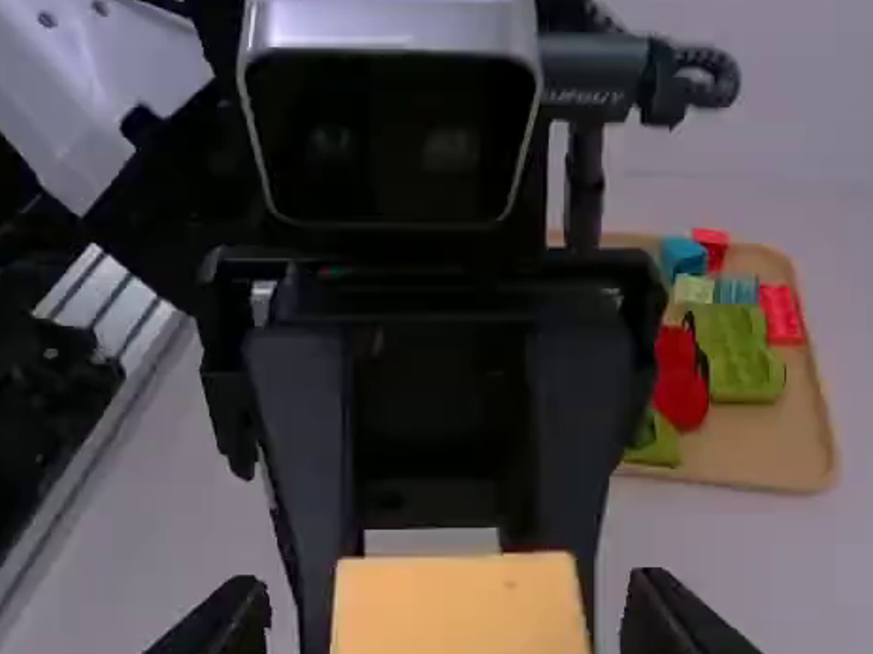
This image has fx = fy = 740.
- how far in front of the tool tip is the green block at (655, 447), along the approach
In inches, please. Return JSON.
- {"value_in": 14.0}
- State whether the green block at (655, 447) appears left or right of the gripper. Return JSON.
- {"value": "right"}
